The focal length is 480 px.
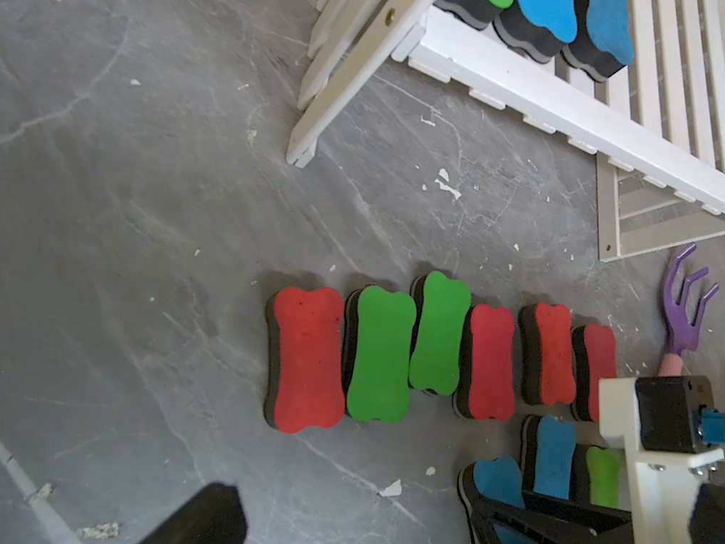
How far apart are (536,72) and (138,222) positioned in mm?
211

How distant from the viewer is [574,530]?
22.0 cm

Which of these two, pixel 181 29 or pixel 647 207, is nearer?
pixel 181 29

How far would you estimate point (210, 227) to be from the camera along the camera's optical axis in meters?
0.285

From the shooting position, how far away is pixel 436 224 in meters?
0.345

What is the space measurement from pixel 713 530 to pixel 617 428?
0.150 metres

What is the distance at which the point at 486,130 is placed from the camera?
0.380 meters

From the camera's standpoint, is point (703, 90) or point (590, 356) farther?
point (590, 356)

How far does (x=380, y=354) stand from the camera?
0.290m

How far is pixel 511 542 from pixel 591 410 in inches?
5.39

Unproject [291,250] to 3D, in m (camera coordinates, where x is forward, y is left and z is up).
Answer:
(0.300, 0.039, 0.013)

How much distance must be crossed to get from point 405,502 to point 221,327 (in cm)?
14.6

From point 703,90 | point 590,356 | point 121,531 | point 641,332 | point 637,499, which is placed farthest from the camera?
point 641,332

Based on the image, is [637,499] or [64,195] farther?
[64,195]

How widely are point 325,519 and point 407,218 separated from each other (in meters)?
0.179

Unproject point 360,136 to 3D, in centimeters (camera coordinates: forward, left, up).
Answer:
(33.1, -0.1, 8.7)

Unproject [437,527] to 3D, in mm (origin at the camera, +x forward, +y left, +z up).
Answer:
(308, -50, -149)

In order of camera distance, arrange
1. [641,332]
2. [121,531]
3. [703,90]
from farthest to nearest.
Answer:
[641,332] → [703,90] → [121,531]

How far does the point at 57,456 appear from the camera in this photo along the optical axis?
0.246 metres

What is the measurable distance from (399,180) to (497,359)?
136 millimetres

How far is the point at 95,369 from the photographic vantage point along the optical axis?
0.256 meters

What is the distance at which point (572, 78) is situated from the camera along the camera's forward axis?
23.4 centimetres

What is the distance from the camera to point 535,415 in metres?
0.344
